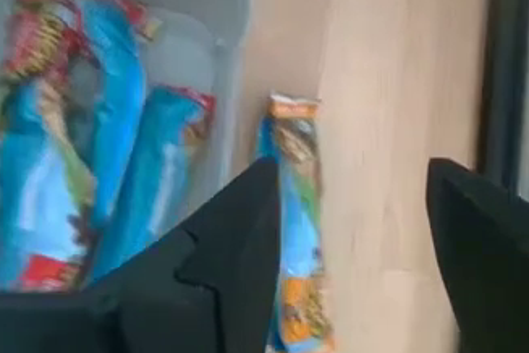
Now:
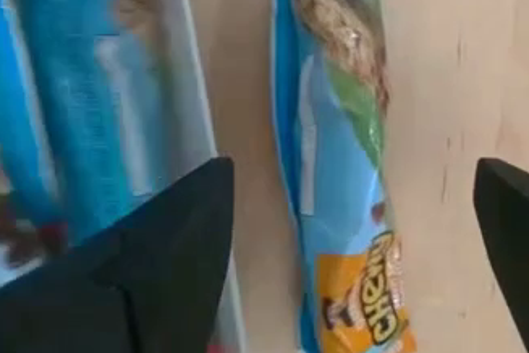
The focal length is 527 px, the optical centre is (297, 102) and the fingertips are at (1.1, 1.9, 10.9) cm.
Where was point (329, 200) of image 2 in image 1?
[290, 244]
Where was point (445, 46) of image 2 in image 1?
[353, 164]
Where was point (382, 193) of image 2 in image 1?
[319, 244]
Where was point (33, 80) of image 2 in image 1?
[130, 155]
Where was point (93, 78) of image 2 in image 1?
[157, 163]
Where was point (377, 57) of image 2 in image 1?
[316, 167]
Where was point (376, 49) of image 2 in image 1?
[315, 163]
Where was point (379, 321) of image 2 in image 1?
[315, 322]
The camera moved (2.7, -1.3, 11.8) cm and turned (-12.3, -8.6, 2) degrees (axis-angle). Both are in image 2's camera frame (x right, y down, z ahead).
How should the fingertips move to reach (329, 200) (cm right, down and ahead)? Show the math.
Same point in image 1: (290, 244)
Lens distortion: small
Corrected for the turn = (290, 244) rotated by (12.3, 8.6, -2) degrees = (372, 127)
Disparity in y = 127 - 200 = -73 px
Pixels from centre = 127 - 102 = 25 px
Depth = (focal length * move down - pixels from centre * move ahead) / disparity = (527 * (-1.3) - 25 * 11.8) / (-73) = (-685.1 - 295) / (-73) = -980.1 / (-73) = 13.4 cm
Right of the camera = (x - centre x) * depth / focal length = (329 - 297) * 13.4 / 527 = 0.8 cm
Down from the camera = (y - centre y) * depth / focal length = (200 - 102) * 13.4 / 527 = 2.5 cm
Offset = (right, down, depth) - fingertips = (0.8, 2.5, 13.4) - (1.1, 1.9, 10.9) = (-0.3, 0.6, 2.5) cm
Is that point where the fingertips would close? no
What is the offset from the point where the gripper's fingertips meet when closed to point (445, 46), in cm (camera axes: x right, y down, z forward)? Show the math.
Same point in image 1: (353, 164)
Lens distortion: small, but the shift is too small to rely on once the turn is undone
Depth by eye ~ 16.6 cm
Right of the camera = (x - centre x) * depth / focal length = (445 - 297) * 16.6 / 527 = 4.7 cm
Down from the camera = (y - centre y) * depth / focal length = (46 - 102) * 16.6 / 527 = -1.8 cm
Offset = (right, down, depth) - fingertips = (4.7, -1.8, 16.6) - (1.1, 1.9, 10.9) = (3.6, -3.7, 5.7) cm
Is that point where the fingertips would close? no
